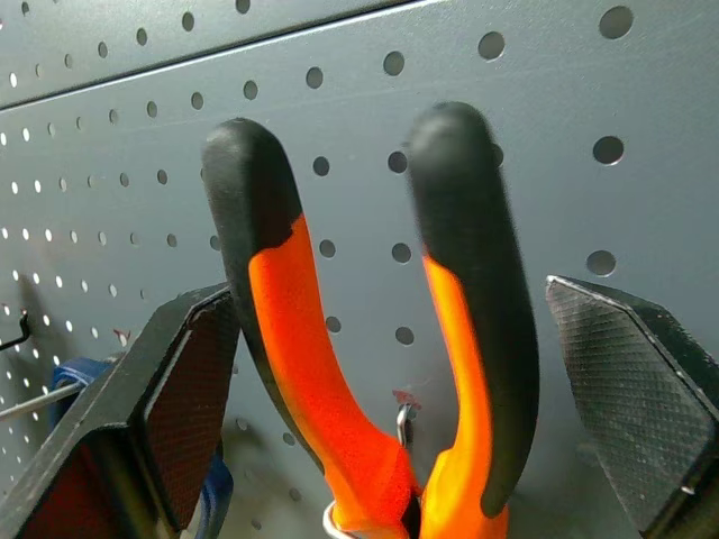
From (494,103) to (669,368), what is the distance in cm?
7.6

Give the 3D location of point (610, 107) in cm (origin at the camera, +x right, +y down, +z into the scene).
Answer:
(6.0, -3.7, 10.2)

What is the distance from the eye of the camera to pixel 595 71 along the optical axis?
0.101 m

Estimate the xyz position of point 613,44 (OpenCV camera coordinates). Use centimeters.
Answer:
(5.9, -5.0, 9.9)

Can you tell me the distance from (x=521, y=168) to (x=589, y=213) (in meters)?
0.020

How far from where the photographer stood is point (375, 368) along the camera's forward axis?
149 mm

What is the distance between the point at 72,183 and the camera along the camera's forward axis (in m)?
0.216

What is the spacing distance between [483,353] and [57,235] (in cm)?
24.6

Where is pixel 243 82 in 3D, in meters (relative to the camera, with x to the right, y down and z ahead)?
(-0.037, -0.062, 0.150)

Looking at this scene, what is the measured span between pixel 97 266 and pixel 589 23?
22.6cm

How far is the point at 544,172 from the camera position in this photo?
111 millimetres

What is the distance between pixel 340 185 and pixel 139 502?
0.335 feet

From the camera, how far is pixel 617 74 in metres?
0.100

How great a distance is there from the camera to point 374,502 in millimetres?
94

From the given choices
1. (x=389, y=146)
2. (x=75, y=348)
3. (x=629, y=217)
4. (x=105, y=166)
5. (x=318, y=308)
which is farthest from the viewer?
(x=75, y=348)

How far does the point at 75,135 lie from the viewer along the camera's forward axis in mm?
206

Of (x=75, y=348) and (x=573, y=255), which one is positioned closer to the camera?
(x=573, y=255)

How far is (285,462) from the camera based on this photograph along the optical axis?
0.587ft

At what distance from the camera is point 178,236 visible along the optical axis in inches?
7.21

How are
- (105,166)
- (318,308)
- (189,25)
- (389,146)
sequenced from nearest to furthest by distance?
(318,308) → (389,146) → (189,25) → (105,166)

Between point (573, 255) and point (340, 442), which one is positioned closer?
point (340, 442)

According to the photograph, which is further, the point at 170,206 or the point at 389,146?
the point at 170,206
